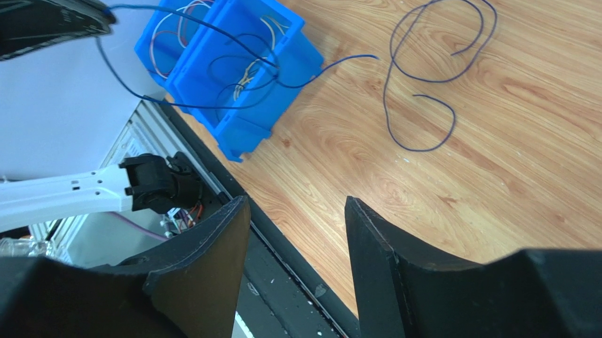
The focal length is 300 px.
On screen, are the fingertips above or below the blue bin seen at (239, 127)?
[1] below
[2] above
1
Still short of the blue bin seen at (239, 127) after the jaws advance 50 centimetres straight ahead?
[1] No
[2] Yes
1
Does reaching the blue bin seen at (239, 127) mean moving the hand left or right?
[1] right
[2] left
2
